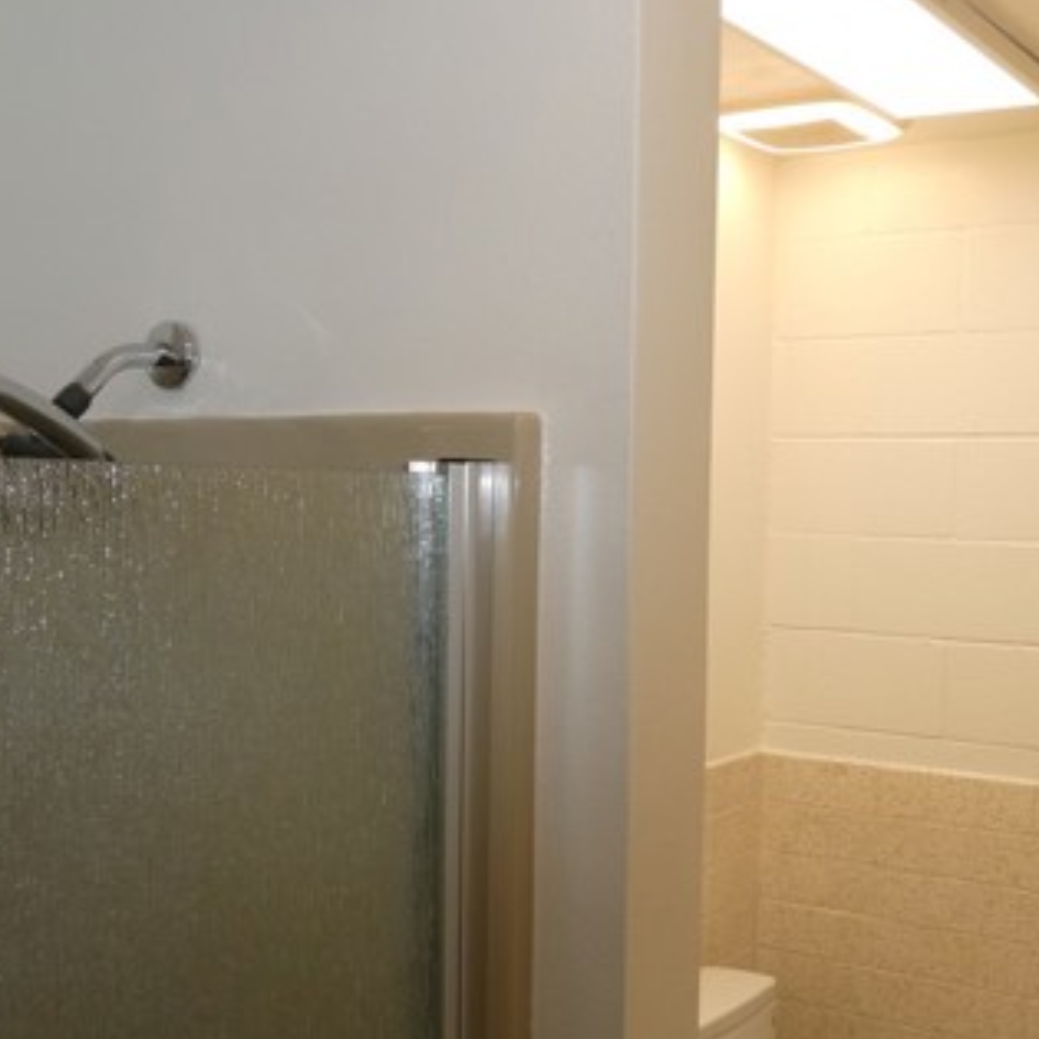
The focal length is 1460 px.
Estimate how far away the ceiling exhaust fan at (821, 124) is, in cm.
275.2
